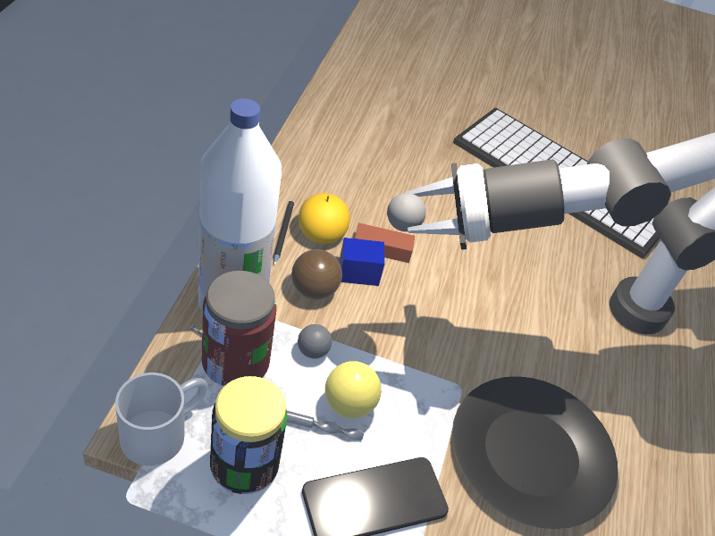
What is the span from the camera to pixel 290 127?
1310mm

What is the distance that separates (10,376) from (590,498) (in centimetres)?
141.6

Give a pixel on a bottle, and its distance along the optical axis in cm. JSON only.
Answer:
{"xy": [238, 199], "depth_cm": 86.0}

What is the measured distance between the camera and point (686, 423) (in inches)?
40.67

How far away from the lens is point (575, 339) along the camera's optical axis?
1099 mm

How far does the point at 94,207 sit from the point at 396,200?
158.3 centimetres

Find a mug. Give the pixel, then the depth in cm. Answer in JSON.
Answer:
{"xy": [153, 409], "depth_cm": 92.0}

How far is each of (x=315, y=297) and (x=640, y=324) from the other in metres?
0.450

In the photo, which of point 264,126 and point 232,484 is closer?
point 232,484

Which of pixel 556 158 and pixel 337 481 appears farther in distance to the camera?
pixel 556 158

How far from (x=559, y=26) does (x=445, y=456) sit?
1.068 metres

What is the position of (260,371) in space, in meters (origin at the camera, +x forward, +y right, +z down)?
(0.955, -0.115, 0.122)

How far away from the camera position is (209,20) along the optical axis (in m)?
2.968

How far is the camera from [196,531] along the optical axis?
1682mm

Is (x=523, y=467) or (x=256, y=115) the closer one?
(x=256, y=115)

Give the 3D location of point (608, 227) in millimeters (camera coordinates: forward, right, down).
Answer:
(1245, 387, -63)

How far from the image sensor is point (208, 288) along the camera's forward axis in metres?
0.893

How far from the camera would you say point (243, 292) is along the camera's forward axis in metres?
0.897

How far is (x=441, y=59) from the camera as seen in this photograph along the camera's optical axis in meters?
1.515
